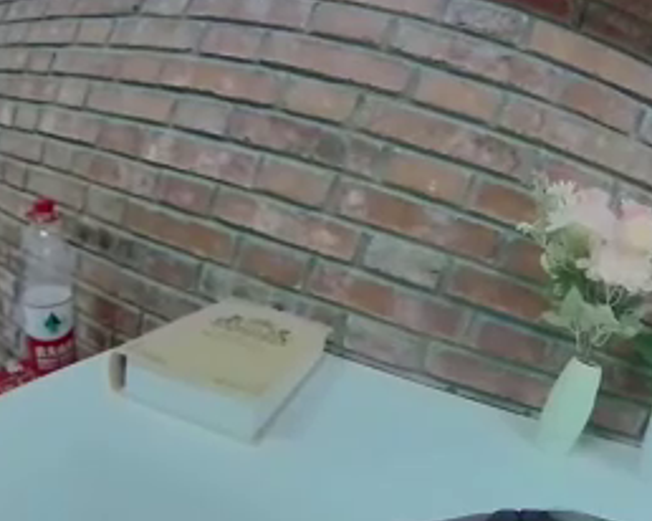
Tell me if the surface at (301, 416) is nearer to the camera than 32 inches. Yes
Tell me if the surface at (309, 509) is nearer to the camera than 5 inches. No
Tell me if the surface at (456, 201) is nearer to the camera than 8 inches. No
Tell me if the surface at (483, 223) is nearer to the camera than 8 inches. No
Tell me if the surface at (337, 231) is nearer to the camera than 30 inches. Yes
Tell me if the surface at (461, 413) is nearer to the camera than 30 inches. Yes
